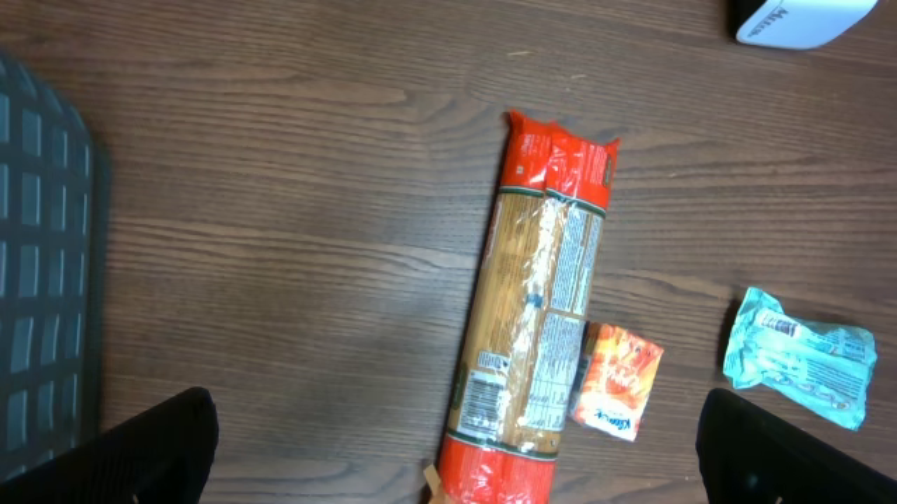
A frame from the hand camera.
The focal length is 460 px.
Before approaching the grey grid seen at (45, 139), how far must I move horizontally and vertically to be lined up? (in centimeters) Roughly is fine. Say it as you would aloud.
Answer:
left twenty-three centimetres and up two centimetres
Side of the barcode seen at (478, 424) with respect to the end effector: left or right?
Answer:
right
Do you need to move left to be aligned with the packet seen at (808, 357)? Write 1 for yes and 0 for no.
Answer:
0
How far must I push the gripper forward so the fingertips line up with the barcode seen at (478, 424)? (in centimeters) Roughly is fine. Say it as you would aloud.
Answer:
sixteen centimetres
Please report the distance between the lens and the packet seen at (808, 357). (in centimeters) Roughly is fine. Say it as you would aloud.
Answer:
thirty-six centimetres
